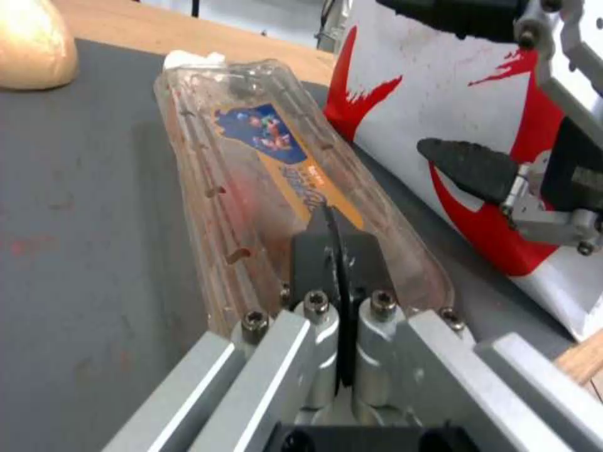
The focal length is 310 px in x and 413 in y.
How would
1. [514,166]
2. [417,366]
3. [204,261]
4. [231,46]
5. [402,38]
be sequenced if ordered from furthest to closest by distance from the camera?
[231,46], [402,38], [514,166], [204,261], [417,366]

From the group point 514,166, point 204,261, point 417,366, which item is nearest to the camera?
point 417,366

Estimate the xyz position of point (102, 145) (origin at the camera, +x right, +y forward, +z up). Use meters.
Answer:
(-0.123, 0.186, 0.038)

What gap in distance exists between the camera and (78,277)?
0.123 meters

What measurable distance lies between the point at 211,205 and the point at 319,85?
1.143 feet

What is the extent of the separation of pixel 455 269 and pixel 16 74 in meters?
0.308

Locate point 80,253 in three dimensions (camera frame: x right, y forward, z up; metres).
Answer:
(-0.096, 0.131, -0.008)

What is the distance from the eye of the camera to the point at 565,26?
91 millimetres

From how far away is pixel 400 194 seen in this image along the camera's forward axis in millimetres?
265

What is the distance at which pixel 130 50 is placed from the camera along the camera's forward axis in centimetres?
30.9

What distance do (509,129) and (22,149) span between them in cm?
28.1

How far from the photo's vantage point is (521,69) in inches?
7.06

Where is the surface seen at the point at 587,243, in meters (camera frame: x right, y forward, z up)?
(0.143, 0.151, -0.006)

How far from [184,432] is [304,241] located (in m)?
0.068

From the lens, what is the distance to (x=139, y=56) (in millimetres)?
304

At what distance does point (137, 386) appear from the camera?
0.104m

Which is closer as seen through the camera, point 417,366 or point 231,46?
point 417,366

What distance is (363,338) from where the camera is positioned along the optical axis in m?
0.093

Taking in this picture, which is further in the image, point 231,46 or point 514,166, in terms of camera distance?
point 231,46

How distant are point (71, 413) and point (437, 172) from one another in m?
0.238

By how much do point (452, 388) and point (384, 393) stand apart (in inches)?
1.20

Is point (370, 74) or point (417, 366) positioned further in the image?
point (370, 74)

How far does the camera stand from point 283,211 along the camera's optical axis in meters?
0.174
